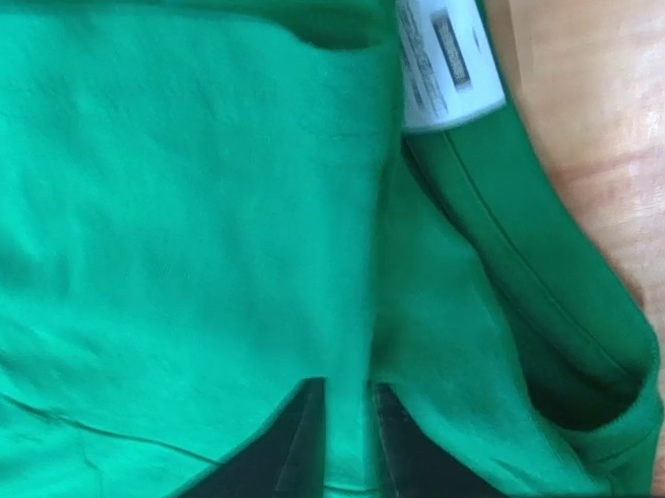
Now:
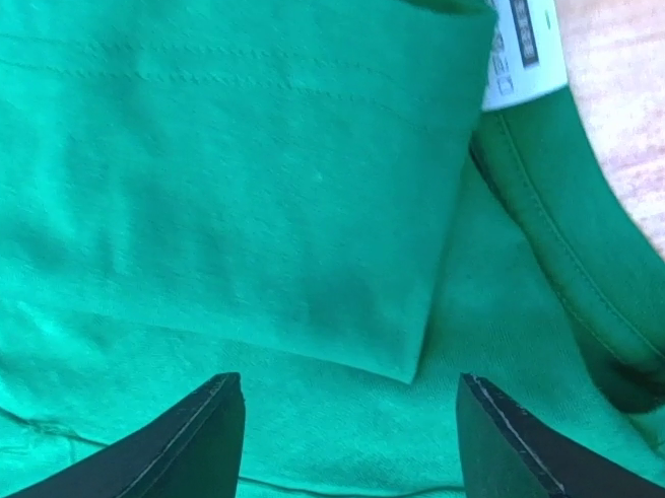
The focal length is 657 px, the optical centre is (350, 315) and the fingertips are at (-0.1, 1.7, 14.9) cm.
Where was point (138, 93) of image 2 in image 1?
[80, 128]
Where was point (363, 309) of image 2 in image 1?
[304, 328]
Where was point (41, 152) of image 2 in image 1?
[4, 181]
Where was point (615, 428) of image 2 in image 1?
[552, 449]
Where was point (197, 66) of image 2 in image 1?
[130, 101]
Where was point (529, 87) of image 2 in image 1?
[463, 106]
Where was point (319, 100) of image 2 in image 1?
[243, 133]
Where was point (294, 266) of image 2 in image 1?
[235, 289]
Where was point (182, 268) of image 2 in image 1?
[131, 289]
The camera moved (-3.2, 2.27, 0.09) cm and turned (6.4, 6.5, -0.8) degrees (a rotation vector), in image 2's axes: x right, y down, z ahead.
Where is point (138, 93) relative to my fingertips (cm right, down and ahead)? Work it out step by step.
In image 1: (80, 128)
Lens distortion: small
Corrected for the turn = (80, 128) rotated by (-6.4, -6.5, 0.8) degrees = (-1, 193)
Parallax in x = -1 - 138 = -139 px
Pixels from centre = -1 - 350 = -351 px
Depth = (focal length * move right - pixels from centre * move ahead) / parallax = (657 * (-3.2) - (-351) * 0.09) / (-139) = (-2102.4 - (-31.59)) / (-139) = -2070.81 / (-139) = 14.9 cm
Right of the camera = (x - centre x) * depth / focal length = (138 - 350) * 14.9 / 657 = -4.8 cm
Down from the camera = (y - centre y) * depth / focal length = (93 - 315) * 14.9 / 657 = -5.0 cm
Offset = (right, down, depth) - fingertips = (-4.8, -5.0, 14.9) - (-0.1, 1.7, 14.9) = (-4.7, -6.7, 0.0) cm
Between the fingers? no
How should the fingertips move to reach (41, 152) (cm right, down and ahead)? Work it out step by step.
In image 1: (4, 181)
Lens distortion: small
Corrected for the turn = (4, 181) rotated by (-6.4, -6.5, 0.8) degrees = (-89, 244)
Parallax in x = -89 - 41 = -130 px
Pixels from centre = -89 - 350 = -439 px
Depth = (focal length * move right - pixels from centre * move ahead) / parallax = (657 * (-3.2) - (-439) * 0.09) / (-130) = (-2102.4 - (-39.51)) / (-130) = -2062.89 / (-130) = 15.9 cm
Right of the camera = (x - centre x) * depth / focal length = (41 - 350) * 15.9 / 657 = -7.5 cm
Down from the camera = (y - centre y) * depth / focal length = (152 - 315) * 15.9 / 657 = -3.9 cm
Offset = (right, down, depth) - fingertips = (-7.5, -3.9, 15.9) - (-0.1, 1.7, 14.9) = (-7.4, -5.6, 1.0) cm
Between the fingers? no
